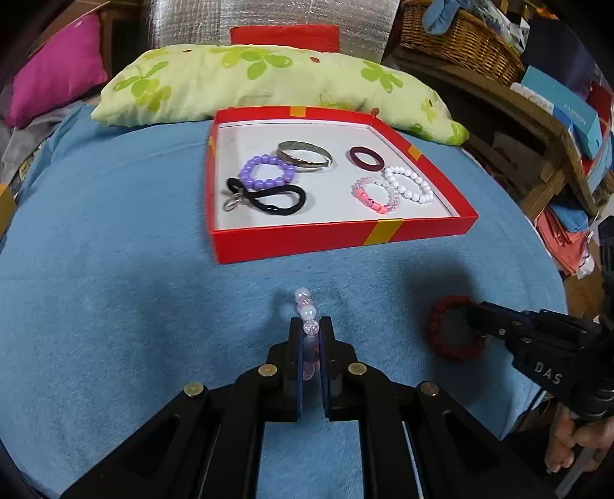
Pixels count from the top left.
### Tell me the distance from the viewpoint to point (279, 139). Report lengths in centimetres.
27.5

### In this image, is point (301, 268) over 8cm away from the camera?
Yes.

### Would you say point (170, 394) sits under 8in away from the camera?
Yes.

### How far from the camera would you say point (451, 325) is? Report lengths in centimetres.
15.6

